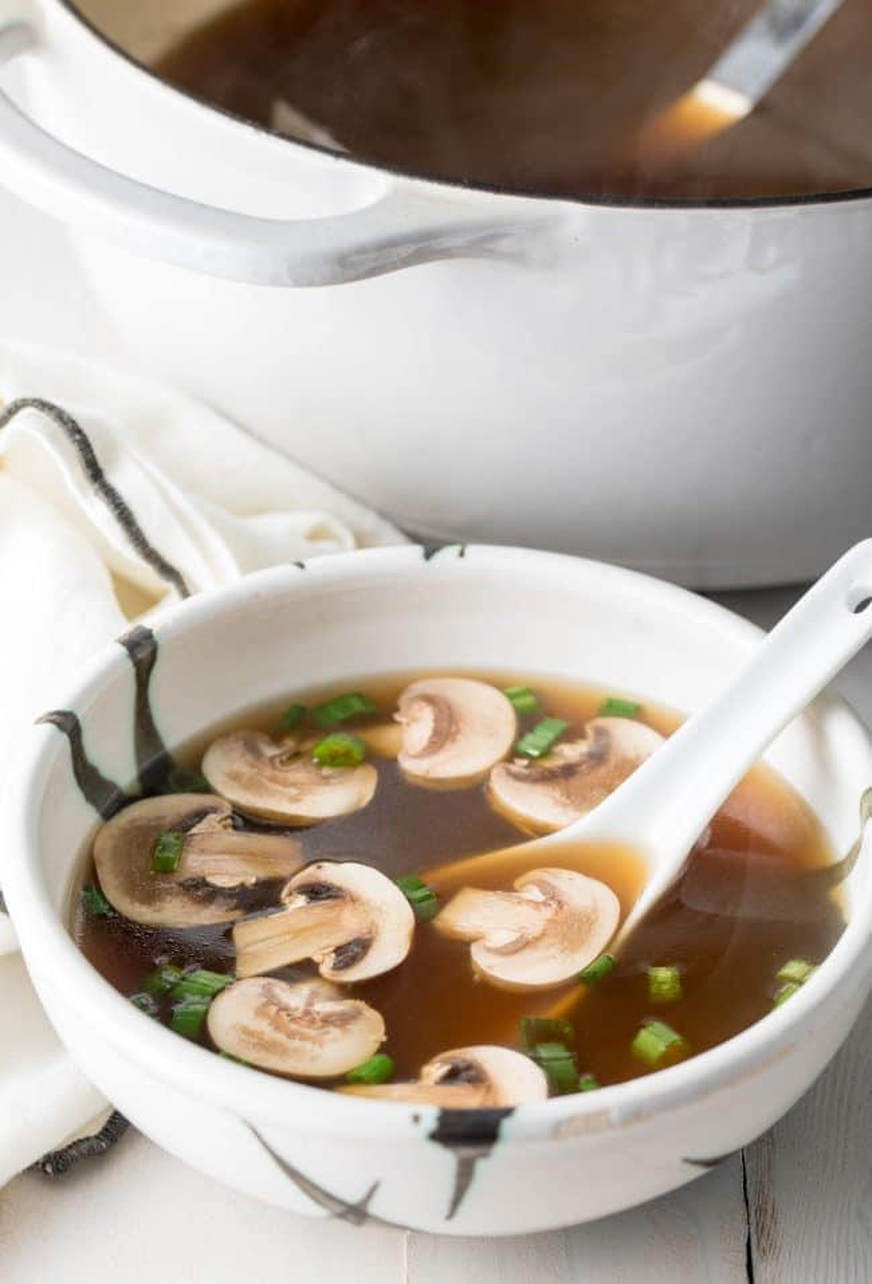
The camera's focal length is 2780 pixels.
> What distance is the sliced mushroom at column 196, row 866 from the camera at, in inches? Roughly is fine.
About 20 in.
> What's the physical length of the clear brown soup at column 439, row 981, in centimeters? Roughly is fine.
About 14 cm.
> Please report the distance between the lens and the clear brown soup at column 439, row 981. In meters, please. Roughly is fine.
About 0.49 m.
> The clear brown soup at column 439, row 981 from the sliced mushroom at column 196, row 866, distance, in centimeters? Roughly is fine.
About 5 cm.
